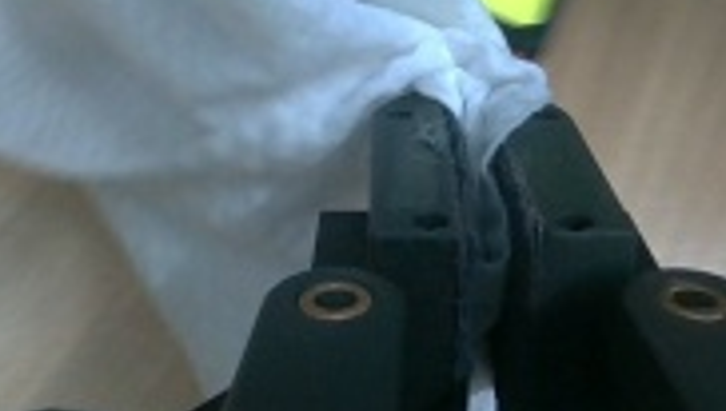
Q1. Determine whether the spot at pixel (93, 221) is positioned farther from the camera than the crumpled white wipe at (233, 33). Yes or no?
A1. yes

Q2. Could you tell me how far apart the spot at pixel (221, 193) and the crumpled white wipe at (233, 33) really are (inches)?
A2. 0.8in

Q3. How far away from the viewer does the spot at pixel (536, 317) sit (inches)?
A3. 2.8in

